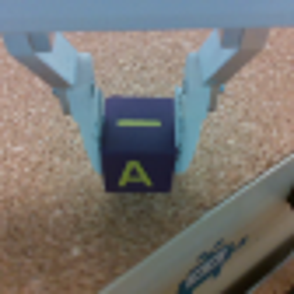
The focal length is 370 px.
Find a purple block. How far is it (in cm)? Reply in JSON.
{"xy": [138, 148], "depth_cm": 18.1}
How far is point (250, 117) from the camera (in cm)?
25.2
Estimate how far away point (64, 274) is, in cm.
18.5
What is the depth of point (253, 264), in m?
0.407
